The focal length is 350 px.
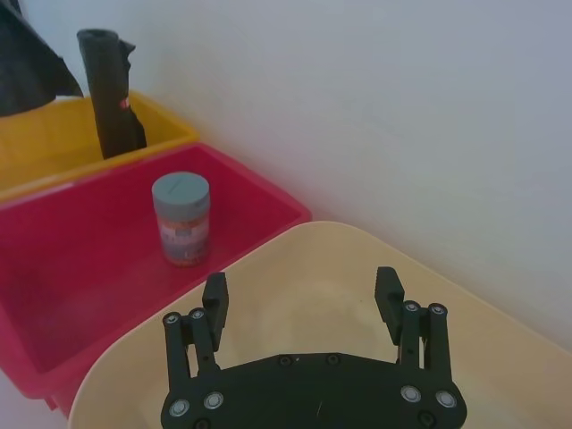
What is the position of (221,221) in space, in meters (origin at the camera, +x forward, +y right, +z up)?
(0.387, -0.073, -0.008)

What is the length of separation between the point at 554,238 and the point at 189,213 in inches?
10.27

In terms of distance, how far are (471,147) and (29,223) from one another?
1.143ft

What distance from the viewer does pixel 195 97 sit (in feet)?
1.389

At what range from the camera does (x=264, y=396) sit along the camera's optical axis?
10.2cm

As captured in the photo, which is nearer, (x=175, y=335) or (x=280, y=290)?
(x=175, y=335)

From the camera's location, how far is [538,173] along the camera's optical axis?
209 mm

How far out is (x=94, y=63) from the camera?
0.346m

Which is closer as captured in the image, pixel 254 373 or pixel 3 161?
pixel 254 373

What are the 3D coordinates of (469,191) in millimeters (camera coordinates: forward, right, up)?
(245, 128, 16)

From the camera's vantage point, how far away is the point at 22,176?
416mm

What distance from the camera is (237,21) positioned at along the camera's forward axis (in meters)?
0.331

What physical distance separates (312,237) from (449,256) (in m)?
0.111

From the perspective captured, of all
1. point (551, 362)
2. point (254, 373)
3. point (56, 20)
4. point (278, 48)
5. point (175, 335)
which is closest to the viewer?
point (254, 373)

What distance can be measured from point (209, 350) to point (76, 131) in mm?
418

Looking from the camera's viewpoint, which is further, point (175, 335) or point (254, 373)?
point (175, 335)

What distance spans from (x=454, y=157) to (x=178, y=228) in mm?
224

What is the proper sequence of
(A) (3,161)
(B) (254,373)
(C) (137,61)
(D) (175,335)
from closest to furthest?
1. (B) (254,373)
2. (D) (175,335)
3. (A) (3,161)
4. (C) (137,61)

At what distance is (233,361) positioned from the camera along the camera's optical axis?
273 millimetres

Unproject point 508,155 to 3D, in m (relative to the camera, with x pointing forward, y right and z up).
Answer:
(0.217, 0.137, 0.037)

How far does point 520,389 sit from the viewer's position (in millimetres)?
235

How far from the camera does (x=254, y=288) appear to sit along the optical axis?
285 mm

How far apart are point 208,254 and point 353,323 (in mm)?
153
